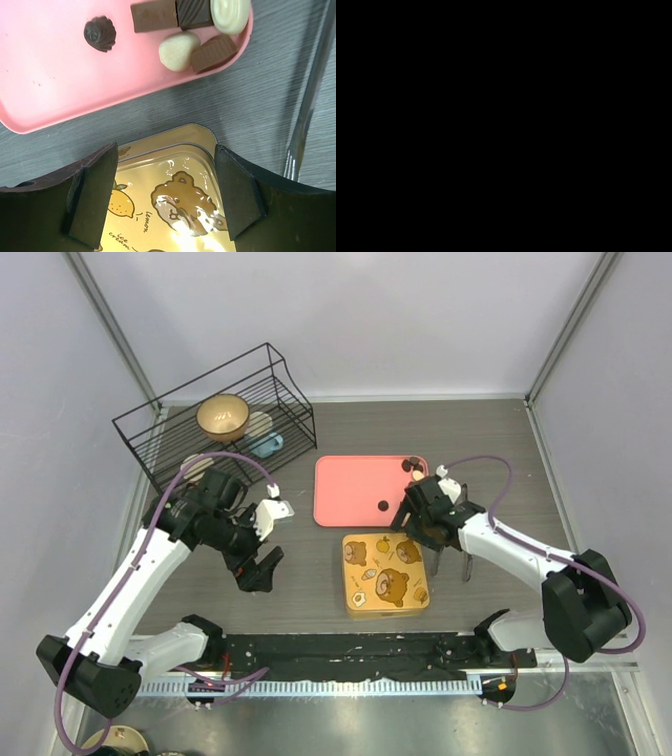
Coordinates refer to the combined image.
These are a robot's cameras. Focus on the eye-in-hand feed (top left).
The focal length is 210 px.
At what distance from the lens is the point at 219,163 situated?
137 mm

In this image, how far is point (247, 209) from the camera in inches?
3.46

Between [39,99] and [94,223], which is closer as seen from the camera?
[94,223]

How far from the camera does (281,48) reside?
0.505ft

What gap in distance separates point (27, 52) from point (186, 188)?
8.68 inches

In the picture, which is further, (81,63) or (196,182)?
(81,63)

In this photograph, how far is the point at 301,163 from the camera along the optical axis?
179 millimetres

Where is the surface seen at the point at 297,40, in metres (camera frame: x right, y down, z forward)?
(0.095, -0.063, 0.149)

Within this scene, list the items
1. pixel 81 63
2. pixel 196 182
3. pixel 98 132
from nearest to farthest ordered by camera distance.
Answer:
pixel 196 182, pixel 81 63, pixel 98 132

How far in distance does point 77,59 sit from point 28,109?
102 millimetres

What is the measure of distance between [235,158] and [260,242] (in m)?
0.044

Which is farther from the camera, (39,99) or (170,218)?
(39,99)

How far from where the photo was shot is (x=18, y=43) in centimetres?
22.1

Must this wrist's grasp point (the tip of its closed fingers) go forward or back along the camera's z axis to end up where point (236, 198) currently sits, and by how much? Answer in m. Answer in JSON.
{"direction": "back", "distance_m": 0.048}

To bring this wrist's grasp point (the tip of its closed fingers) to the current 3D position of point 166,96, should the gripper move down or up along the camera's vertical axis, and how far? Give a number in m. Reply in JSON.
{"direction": "up", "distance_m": 0.045}

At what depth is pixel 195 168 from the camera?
0.144m

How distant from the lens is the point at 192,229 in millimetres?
162

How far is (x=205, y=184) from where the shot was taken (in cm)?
14.6

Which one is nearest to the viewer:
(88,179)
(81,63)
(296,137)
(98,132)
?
(88,179)

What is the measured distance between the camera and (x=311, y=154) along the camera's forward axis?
17.4 centimetres

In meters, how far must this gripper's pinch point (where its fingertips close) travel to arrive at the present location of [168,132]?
0.041

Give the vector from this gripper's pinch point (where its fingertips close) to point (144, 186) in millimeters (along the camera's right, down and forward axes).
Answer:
(-16, 29, 11)

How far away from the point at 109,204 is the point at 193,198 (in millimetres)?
75

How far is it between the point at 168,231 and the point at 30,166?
23.8 cm

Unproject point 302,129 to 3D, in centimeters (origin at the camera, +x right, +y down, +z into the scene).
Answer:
(11.1, 0.3, 16.9)

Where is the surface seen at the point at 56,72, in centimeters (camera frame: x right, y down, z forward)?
(-12.0, -5.7, 21.9)

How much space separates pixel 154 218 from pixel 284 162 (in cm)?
12.4
